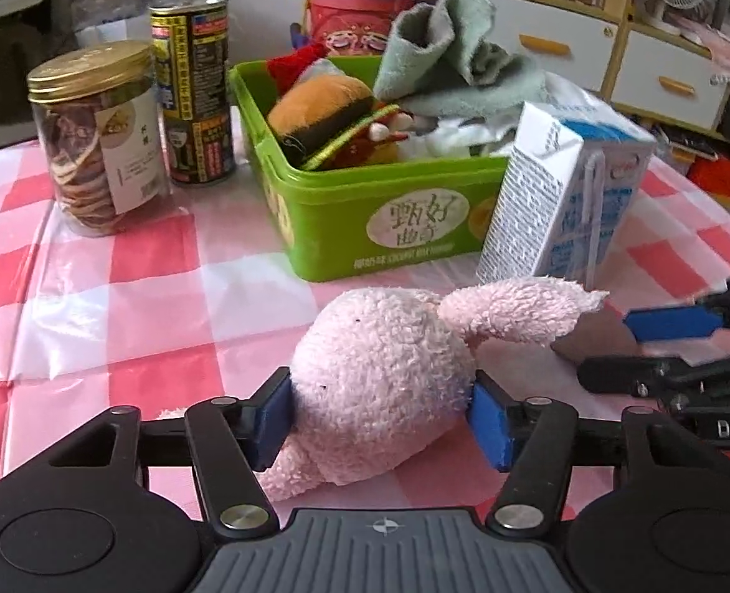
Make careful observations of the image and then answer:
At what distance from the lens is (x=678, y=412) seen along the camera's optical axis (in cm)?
13.7

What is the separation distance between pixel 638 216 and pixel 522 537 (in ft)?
1.184

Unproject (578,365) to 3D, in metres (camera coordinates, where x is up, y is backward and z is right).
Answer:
(-0.035, -0.208, 0.103)

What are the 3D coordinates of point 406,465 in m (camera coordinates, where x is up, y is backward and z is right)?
(-0.067, -0.177, 0.016)

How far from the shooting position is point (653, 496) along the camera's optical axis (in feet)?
0.192

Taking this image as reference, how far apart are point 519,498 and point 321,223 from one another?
0.561 feet

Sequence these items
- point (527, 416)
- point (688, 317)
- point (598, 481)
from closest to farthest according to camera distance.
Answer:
point (527, 416), point (598, 481), point (688, 317)

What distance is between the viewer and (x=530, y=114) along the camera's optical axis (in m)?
0.192

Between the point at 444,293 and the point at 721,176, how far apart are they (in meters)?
1.385

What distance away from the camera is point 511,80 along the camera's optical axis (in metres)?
0.256

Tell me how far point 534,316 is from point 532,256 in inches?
3.11

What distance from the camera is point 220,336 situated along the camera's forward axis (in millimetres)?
218

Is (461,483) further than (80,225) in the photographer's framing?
No

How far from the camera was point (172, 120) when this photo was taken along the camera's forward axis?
280mm

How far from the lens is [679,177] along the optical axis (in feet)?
1.361

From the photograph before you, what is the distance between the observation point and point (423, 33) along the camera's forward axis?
0.847 ft

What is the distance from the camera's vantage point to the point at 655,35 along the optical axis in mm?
841

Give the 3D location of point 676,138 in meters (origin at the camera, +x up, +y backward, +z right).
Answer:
(0.434, -1.038, 0.871)

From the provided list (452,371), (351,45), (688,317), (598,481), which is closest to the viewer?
(452,371)

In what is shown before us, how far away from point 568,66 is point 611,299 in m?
0.929

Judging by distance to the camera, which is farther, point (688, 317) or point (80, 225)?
point (80, 225)

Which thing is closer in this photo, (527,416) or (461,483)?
(527,416)

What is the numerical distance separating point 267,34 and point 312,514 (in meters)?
1.375
